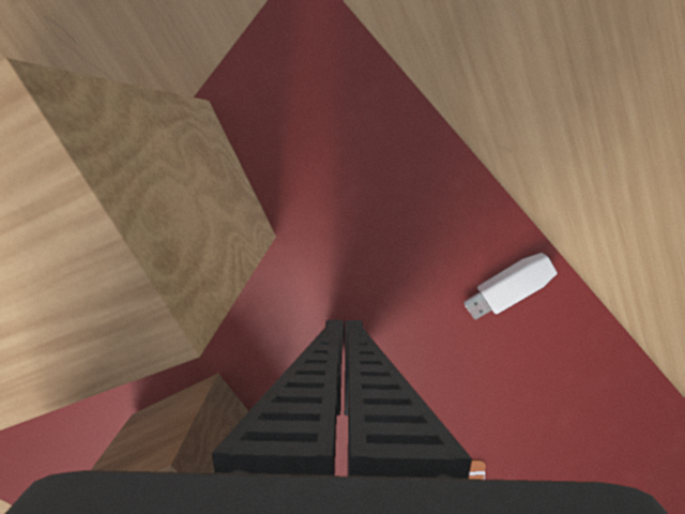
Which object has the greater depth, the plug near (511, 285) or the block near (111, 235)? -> The plug
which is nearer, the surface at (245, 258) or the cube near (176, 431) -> The surface at (245, 258)
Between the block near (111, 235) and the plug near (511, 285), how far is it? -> Approximately 11 cm
